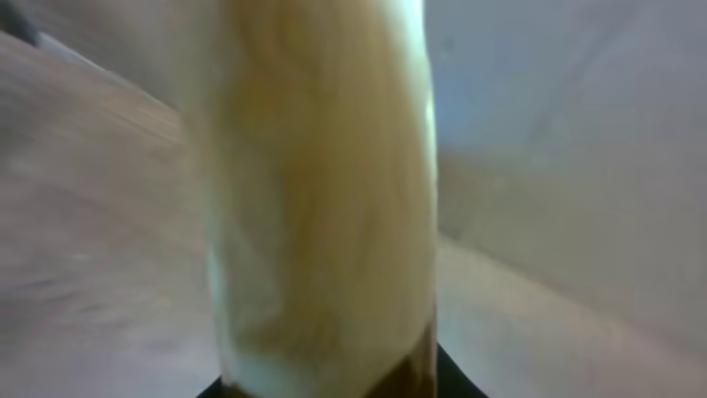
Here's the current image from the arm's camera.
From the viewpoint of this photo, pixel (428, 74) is 33 cm away.
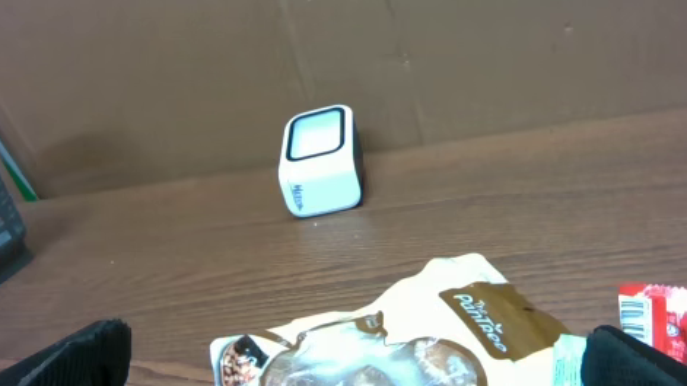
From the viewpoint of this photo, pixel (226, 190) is 71 cm away.
